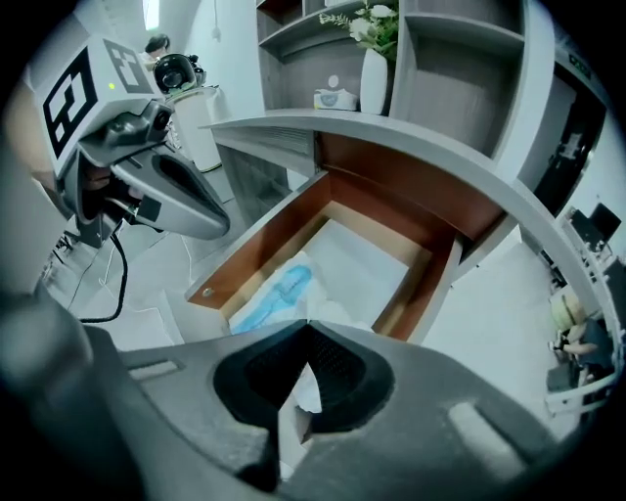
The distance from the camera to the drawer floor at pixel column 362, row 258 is 0.134 meters.
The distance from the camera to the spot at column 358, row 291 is 0.120 meters.
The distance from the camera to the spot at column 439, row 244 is 0.115 meters.
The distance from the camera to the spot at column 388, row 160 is 0.098 meters.
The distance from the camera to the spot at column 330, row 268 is 0.134 meters.
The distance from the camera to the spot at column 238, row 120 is 0.152 meters.
